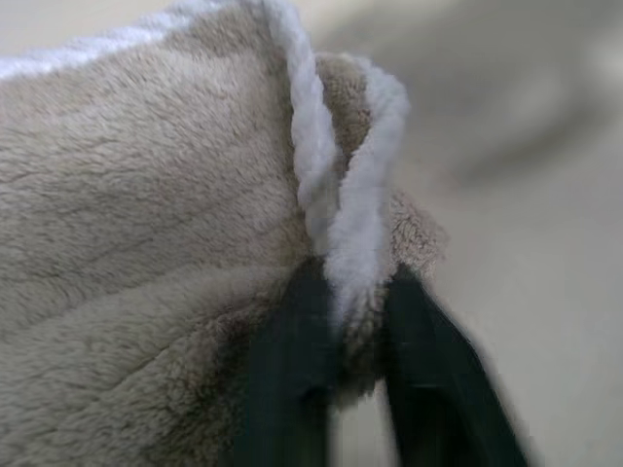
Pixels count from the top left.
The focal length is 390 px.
Straight-line distance, the point at x=16, y=176 to the white edging located at x=340, y=225? A rough figure will do. Answer in a sentence. If it isn't there, say N/A.
It comes to 0.08 metres.
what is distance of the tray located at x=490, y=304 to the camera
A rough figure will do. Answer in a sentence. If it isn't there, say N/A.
N/A
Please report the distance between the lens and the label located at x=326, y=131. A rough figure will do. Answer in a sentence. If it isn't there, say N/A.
N/A
Report the depth value at the point at x=383, y=121. A rough figure will do. Tell me briefly.
Roughly 0.10 metres.
